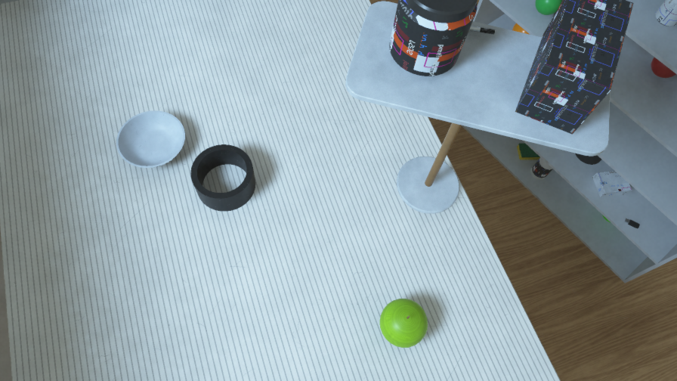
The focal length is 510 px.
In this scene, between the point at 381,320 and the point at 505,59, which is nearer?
the point at 505,59

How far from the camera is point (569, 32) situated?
519 millimetres

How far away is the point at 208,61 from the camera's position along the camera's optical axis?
944 millimetres

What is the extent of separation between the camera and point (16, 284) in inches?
29.36

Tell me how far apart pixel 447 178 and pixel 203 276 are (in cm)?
42.2

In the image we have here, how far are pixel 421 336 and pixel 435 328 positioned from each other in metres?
0.059

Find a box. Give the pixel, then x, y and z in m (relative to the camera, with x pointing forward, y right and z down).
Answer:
[575, 62], at (0.502, 0.232, -0.126)

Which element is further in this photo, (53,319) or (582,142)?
(53,319)

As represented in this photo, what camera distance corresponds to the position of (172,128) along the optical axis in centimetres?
86.3

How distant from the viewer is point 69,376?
696 millimetres

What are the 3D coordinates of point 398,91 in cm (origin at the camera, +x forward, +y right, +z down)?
(57.3, 6.7, -11.1)

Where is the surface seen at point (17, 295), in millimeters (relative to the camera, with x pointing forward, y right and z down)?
(739, -464, 151)

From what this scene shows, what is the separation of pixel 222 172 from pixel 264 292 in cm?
21.5

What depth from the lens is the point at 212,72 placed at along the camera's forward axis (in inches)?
36.76

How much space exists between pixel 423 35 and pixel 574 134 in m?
0.201

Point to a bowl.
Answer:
(150, 139)

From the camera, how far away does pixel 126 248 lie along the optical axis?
77.9 centimetres

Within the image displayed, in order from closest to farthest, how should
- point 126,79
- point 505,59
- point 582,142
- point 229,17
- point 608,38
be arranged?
point 608,38 < point 582,142 < point 505,59 < point 126,79 < point 229,17

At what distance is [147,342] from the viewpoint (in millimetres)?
721
